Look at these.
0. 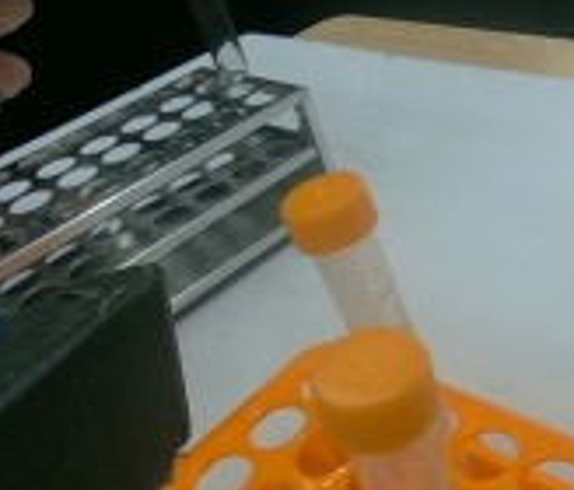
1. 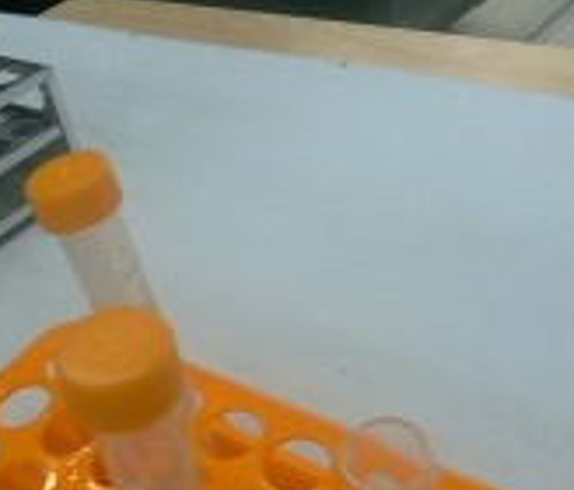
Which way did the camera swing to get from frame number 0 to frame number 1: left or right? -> right
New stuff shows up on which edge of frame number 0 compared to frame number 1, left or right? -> left
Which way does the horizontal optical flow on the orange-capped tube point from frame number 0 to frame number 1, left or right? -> left
